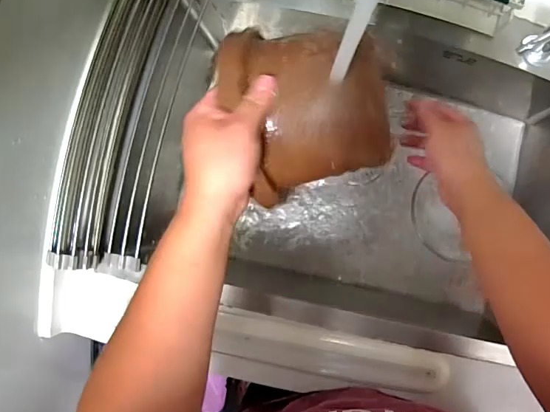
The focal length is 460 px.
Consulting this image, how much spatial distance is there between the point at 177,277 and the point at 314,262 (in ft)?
1.348

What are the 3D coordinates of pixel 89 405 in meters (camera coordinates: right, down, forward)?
(-0.145, 0.136, 0.293)

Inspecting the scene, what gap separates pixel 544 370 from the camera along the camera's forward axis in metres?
0.270

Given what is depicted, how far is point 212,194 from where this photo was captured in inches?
13.16

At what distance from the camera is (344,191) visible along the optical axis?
0.710 meters

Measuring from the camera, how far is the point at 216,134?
0.342 metres

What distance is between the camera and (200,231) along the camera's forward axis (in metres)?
0.330

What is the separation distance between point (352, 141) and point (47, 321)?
42.8cm

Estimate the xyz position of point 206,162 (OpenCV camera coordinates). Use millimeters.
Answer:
(-51, -33, 339)

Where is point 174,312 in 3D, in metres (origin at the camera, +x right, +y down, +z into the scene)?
(-0.073, 0.073, 0.315)

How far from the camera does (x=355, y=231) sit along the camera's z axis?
0.699 metres

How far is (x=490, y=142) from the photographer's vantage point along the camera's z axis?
680 mm

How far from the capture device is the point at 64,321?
1.847ft

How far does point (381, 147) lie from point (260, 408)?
33.4cm

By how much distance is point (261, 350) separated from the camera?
20.35 inches
